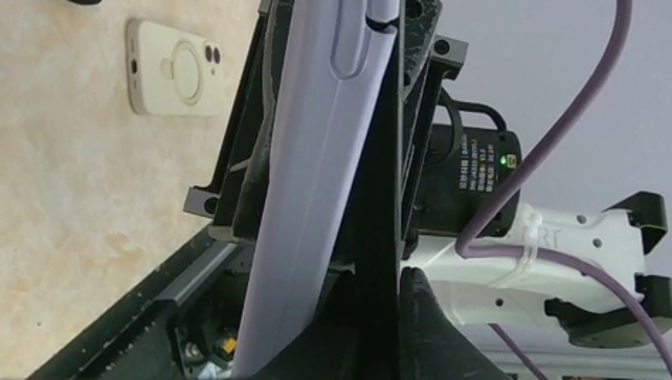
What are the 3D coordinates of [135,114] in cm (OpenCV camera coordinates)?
(-15.9, -6.0, 50.5)

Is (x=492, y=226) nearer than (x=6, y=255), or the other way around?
(x=492, y=226)

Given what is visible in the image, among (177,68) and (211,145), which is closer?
(177,68)

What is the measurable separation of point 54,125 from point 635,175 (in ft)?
2.295

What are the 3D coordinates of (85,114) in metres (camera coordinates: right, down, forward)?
(-0.175, -0.053, 0.445)

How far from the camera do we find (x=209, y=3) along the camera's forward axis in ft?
2.063

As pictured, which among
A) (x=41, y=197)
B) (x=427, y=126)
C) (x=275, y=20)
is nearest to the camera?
(x=275, y=20)

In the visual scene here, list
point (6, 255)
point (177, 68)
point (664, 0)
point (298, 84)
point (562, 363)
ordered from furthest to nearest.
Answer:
point (562, 363), point (664, 0), point (177, 68), point (6, 255), point (298, 84)

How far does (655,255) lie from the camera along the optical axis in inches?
32.12

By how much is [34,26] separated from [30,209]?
114mm

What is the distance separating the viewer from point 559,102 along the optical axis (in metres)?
0.792

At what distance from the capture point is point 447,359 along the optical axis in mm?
82

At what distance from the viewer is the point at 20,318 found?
385mm

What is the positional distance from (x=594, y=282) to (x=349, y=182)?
0.348 meters

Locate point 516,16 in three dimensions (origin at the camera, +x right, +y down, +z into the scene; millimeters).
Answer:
(233, -222, 772)

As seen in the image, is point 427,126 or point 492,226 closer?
point 427,126

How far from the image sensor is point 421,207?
296 millimetres

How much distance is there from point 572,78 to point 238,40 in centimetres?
42.4

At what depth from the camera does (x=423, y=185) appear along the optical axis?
292 millimetres

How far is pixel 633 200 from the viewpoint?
1.377ft

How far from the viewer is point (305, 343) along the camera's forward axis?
3.80 inches

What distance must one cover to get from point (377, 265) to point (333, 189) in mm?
21

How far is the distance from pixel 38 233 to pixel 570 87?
64.6 cm
